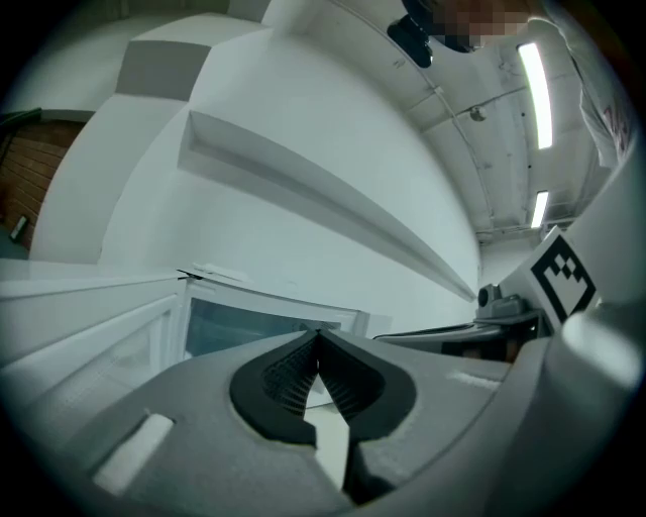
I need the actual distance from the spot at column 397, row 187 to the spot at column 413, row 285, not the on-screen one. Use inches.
About 29.8 in
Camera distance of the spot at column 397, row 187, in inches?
About 31.6 in
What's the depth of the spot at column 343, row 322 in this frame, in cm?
About 31.1 cm
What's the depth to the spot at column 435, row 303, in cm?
About 133.3 cm
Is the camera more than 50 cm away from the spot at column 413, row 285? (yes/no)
Yes
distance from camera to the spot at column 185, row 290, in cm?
About 17.0 cm
